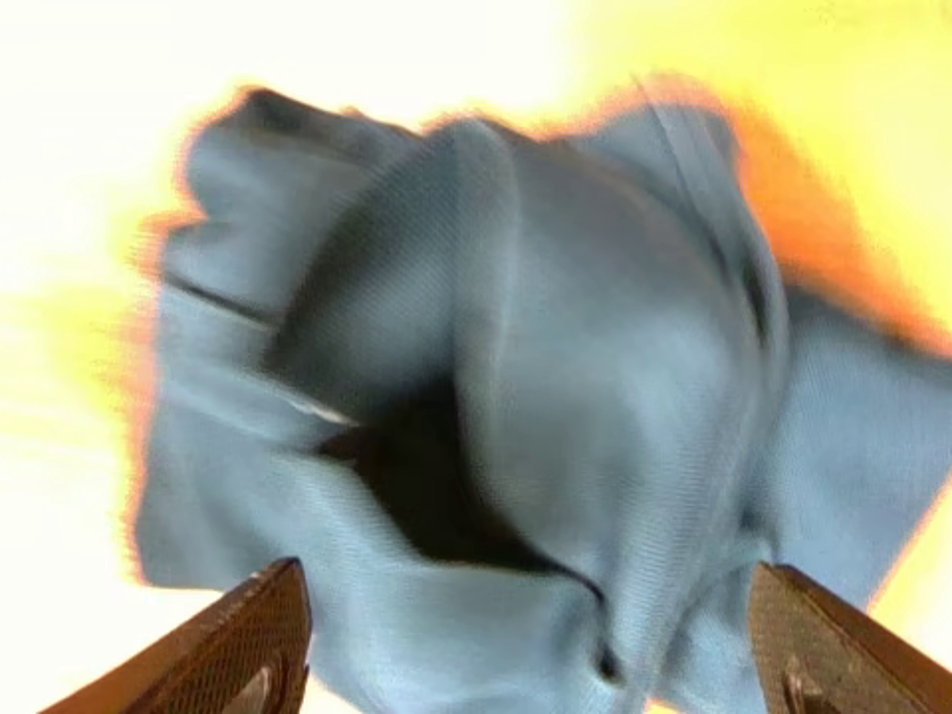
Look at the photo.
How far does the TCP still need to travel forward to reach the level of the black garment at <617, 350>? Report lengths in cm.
7.9 cm.
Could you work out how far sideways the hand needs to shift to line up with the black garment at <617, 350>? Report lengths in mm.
Right 19 mm.
